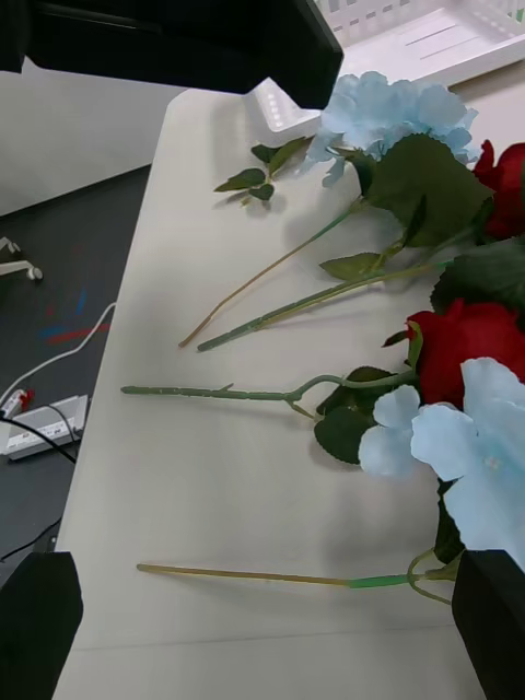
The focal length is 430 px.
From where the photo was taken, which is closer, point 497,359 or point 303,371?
point 497,359

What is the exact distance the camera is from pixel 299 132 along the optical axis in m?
0.51

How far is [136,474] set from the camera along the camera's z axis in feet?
1.08

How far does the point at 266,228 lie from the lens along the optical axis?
466 mm

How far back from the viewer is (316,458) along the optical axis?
0.29m

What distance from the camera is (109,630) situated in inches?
10.45

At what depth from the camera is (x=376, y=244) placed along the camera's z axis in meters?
0.40

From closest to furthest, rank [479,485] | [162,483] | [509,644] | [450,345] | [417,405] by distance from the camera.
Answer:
[509,644] → [479,485] → [417,405] → [450,345] → [162,483]

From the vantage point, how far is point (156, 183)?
2.043 ft

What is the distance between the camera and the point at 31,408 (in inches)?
60.74

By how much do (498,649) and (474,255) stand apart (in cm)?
23.3

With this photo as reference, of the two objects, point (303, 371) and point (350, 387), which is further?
point (303, 371)

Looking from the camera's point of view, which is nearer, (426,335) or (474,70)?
(426,335)

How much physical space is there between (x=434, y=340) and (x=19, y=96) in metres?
2.58

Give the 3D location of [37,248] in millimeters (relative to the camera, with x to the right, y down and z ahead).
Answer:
(-1181, -554, 2300)

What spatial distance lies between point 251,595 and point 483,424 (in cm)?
16.9

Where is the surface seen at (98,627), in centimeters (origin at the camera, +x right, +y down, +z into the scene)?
(-10.0, 17.4, 26.9)

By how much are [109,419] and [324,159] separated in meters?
0.31

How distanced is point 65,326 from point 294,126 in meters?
1.55

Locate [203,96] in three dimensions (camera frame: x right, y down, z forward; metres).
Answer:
(-0.096, -0.462, 0.772)

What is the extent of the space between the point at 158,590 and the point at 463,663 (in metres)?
0.17

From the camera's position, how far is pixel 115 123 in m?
2.24

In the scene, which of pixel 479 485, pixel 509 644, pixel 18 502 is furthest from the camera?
pixel 18 502
